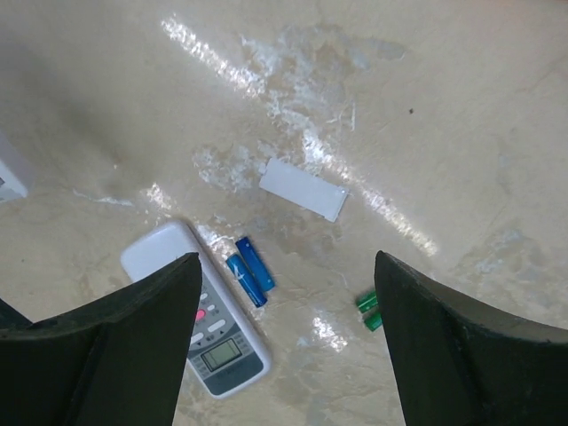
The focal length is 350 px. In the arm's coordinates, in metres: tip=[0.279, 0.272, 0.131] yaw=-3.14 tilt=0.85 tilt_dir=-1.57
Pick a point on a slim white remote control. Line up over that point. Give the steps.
Slim white remote control: pixel (227, 355)
Spot straight below the gripper: (288, 238)
Offset right in the picture ≈ -0.044 m
Offset up in the picture ≈ -0.085 m
Picture right, in the arm's axes = (cos(yaw), sin(yaw)) = (cos(-3.14), sin(-3.14)) = (-1.000, -0.002)
Picture up, in the arm's axes = (-sin(yaw), cos(yaw)) = (0.002, -1.000)
Move = offset right * picture right + offset up * picture up = -0.044 * (-1.000, -0.002) + (-0.085) * (0.002, -1.000) = (0.044, 0.085) m
Goal = tip + move = (0.279, 0.272) + (0.044, 0.085) = (0.323, 0.357) m
Length of the move = sqrt(0.044^2 + 0.085^2) = 0.096 m
Already lined up (within 0.02 m)? 0.096 >= 0.02, so no
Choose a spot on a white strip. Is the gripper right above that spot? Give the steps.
White strip: pixel (298, 186)
Spot straight below the gripper: (288, 238)
Offset right in the picture ≈ 0.007 m
Offset up in the picture ≈ 0.038 m
Picture right, in the arm's axes = (cos(yaw), sin(yaw)) = (cos(-3.14), sin(-3.14)) = (-1.000, -0.002)
Picture up, in the arm's axes = (-sin(yaw), cos(yaw)) = (0.002, -1.000)
Move = offset right * picture right + offset up * picture up = 0.007 * (-1.000, -0.002) + 0.038 * (0.002, -1.000) = (-0.007, -0.038) m
Goal = tip + move = (0.279, 0.272) + (-0.007, -0.038) = (0.272, 0.234) m
Length of the move = sqrt((-0.007)^2 + (-0.038)^2) = 0.039 m
Lined up (within 0.02 m)? 0.039 >= 0.02, so no
